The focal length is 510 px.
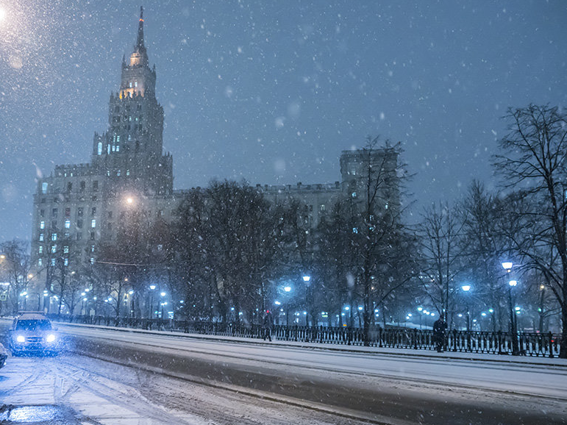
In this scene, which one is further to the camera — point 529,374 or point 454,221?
point 454,221

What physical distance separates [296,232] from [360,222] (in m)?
8.80

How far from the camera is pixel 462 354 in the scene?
84.6 ft

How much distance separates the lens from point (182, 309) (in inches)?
2327

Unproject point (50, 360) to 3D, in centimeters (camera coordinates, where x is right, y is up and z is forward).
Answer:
(-853, -543, 1815)

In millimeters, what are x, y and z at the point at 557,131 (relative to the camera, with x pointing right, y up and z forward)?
(14754, 4390, 29426)

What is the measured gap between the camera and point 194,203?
5044cm

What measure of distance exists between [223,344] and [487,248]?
74.1 feet

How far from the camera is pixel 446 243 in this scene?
47.6m

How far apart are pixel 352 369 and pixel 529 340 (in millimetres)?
12935

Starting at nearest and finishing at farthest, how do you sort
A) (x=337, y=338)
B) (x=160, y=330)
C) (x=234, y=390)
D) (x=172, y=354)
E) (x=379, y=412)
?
(x=379, y=412) → (x=234, y=390) → (x=172, y=354) → (x=337, y=338) → (x=160, y=330)

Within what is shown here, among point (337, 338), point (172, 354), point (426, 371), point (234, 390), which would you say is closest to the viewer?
point (234, 390)

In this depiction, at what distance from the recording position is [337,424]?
8968 millimetres

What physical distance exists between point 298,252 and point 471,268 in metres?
17.3

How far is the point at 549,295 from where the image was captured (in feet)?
180

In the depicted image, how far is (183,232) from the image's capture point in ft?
165

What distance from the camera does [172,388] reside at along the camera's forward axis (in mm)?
12212

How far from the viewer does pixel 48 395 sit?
10758mm

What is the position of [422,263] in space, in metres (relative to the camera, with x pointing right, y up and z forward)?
(12.09, -4.48, 46.90)

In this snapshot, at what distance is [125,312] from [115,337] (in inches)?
1864

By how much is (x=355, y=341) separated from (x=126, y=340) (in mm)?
14100

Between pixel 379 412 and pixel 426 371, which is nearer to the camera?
pixel 379 412

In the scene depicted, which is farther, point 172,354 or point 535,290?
point 535,290
